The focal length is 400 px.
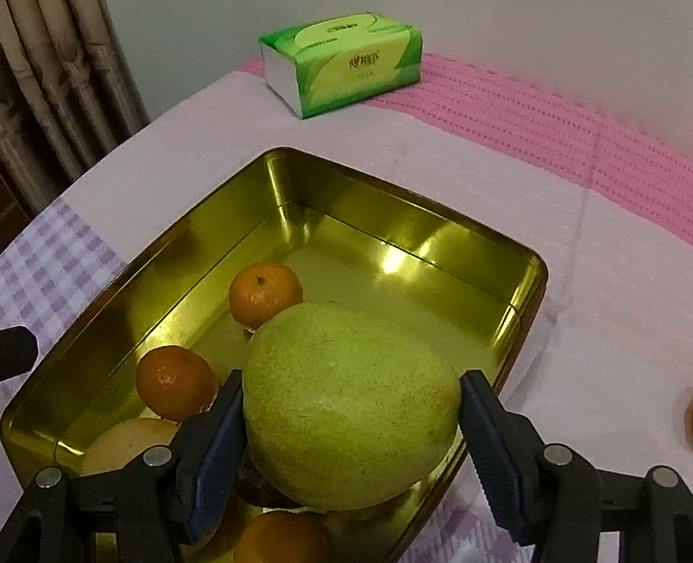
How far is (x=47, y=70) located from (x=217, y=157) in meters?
0.802

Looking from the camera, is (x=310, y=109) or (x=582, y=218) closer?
(x=582, y=218)

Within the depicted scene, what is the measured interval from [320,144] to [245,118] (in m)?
0.091

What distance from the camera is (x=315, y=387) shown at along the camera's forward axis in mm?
92

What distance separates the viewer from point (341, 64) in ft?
0.989

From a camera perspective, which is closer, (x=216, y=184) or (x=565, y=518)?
(x=565, y=518)

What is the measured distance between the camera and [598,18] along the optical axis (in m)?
0.252

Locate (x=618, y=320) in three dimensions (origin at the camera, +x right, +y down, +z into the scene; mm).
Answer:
(160, 24, 193)

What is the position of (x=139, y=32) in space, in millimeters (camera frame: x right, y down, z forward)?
(-480, -566, 683)

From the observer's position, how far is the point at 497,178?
0.267m

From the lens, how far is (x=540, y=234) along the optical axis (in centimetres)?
23.4

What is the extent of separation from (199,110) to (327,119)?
14.2cm

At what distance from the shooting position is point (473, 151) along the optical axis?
0.944 feet

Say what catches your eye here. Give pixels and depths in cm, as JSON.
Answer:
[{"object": "gold metal tray", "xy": [410, 219], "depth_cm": 20.5}, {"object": "green tissue pack", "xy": [343, 61], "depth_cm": 29.9}, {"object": "large green pear", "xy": [352, 405], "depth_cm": 9.0}]

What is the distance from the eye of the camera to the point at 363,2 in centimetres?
39.2

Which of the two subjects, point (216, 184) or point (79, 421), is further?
point (216, 184)

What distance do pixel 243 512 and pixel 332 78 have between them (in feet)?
1.051

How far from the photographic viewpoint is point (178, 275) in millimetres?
210
